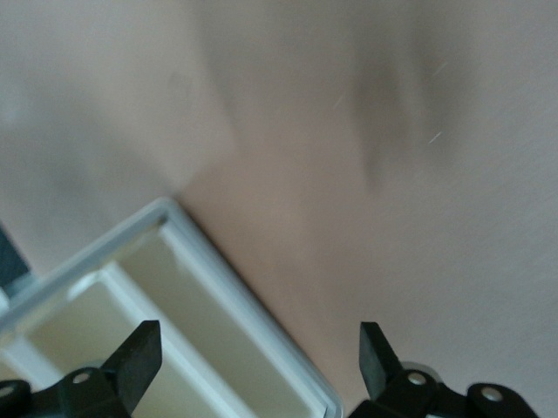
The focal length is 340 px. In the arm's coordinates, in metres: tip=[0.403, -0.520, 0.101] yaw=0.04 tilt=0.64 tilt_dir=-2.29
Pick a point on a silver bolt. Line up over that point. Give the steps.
Silver bolt: at (489, 392)
Going straight down, the gripper lands at: (333, 229)
Error right in the picture ≈ 0.087 m
Error up in the picture ≈ 0.043 m (measured in the arm's xy plane; from this camera angle, the point appears below the landing spot)
Picture right, in the arm's axes = (cos(yaw), sin(yaw)) = (cos(0.04), sin(0.04)) = (0.999, 0.040)
Picture up, in the arm's axes = (-sin(yaw), cos(yaw)) = (-0.040, 0.999)
Move = error right × picture right + error up × picture up = 0.087 × (0.999, 0.040) + 0.043 × (-0.040, 0.999) = (0.085, 0.046) m
New position = tip + move = (0.403, -0.520) + (0.085, 0.046) = (0.488, -0.474) m
Length of the move = √(0.085² + 0.046²) = 0.097 m
Lined up before moving (within 0.02 m)? 0.097 ≥ 0.02, so no
